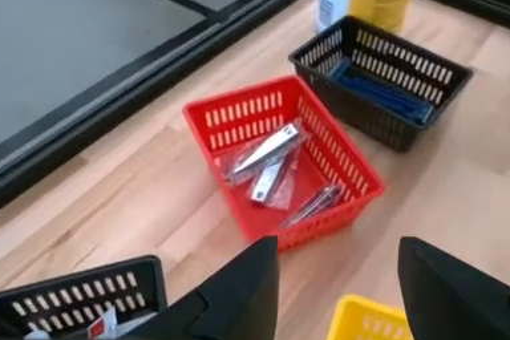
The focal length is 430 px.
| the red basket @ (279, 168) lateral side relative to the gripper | Left |
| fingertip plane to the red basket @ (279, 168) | 27.2 cm |
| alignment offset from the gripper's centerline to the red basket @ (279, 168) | Left by 3.2 cm / down by 6.2 cm |
